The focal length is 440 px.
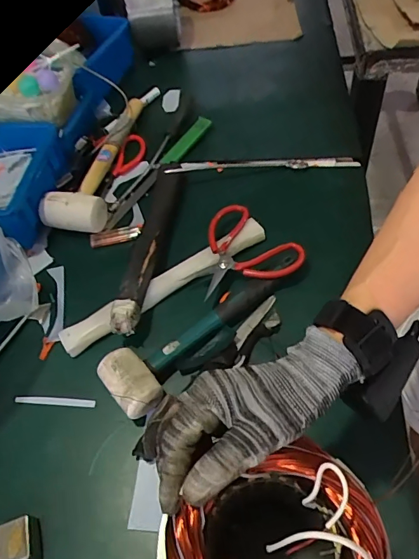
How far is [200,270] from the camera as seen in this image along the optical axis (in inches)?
22.15

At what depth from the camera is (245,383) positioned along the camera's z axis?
11.28 inches

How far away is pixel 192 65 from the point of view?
0.849 meters

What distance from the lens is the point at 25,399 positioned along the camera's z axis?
510 mm

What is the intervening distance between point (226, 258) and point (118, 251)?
6.77 inches

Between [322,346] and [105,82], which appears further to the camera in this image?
[105,82]

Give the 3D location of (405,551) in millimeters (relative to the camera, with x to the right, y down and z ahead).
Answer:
(176, 244, 390)

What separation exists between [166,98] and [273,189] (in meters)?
0.268

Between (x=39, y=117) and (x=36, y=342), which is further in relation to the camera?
(x=39, y=117)

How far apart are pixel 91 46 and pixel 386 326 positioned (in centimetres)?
81.1

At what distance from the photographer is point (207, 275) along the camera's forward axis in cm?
56.0

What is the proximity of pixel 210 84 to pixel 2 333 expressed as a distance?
1.995 feet

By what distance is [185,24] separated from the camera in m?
0.879

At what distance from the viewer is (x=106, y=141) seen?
2.322 ft

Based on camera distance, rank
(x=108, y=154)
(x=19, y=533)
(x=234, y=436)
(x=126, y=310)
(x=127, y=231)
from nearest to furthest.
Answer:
(x=234, y=436) < (x=19, y=533) < (x=126, y=310) < (x=127, y=231) < (x=108, y=154)

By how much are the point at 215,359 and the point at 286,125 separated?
0.490m

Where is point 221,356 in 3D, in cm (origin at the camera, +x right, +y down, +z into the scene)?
(1.4, 8.9, 50.2)

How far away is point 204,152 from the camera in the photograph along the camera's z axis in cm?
74.2

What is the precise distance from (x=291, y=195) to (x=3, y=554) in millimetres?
564

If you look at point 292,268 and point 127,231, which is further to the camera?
point 127,231

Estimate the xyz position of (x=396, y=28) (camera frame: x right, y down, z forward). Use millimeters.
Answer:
(350, -470, 815)

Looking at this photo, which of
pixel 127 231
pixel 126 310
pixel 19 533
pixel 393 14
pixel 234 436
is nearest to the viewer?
pixel 234 436

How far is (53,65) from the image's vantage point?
2.229 feet
